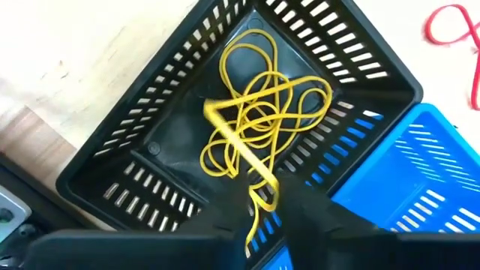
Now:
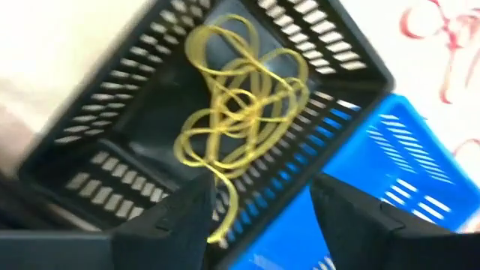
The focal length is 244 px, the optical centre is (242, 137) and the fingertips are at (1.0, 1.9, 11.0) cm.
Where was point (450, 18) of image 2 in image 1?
[476, 22]
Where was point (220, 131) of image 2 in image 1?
[243, 142]
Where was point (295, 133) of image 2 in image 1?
[318, 143]
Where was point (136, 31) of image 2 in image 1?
[170, 50]
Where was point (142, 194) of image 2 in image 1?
[170, 204]
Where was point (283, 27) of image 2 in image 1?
[306, 40]
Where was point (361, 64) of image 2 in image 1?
[385, 73]
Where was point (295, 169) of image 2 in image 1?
[318, 178]
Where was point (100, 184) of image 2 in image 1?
[129, 194]
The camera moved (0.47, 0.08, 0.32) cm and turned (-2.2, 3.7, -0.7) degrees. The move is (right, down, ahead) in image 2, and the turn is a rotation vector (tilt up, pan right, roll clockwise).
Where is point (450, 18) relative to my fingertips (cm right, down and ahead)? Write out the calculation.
Same point in image 1: (476, 22)
Lens distortion: small
Without the rotation = (476, 22) rotated by (2.2, -3.7, 0.7) degrees = (453, 20)
Parallax in x = 453 - 450 = 3 px, too small to triangulate
Estimated depth: about 17.6 cm
Right of the camera: about 15.2 cm
Down from the camera: about -8.7 cm
From the fingertips = (right, down, depth) - fingertips = (15.2, -8.7, 17.6) - (1.0, 1.9, 11.0) = (14.2, -10.6, 6.6) cm
Is that point where the fingertips would close? no
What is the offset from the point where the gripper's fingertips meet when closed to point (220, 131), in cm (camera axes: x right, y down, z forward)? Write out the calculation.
Same point in image 1: (243, 142)
Lens distortion: small
Without the rotation = (243, 142) rotated by (2.2, -3.7, 0.7) degrees = (227, 133)
Parallax in x = 227 - 220 = 7 px, too small to triangulate
Estimated depth: about 16.2 cm
Right of the camera = (x - centre x) * depth / focal length = (220 - 242) * 16.2 / 244 = -1.5 cm
Down from the camera = (y - centre y) * depth / focal length = (131 - 137) * 16.2 / 244 = -0.4 cm
From the fingertips = (right, down, depth) - fingertips = (-1.5, -0.4, 16.2) - (1.0, 1.9, 11.0) = (-2.5, -2.3, 5.2) cm
Is that point where the fingertips would close? no
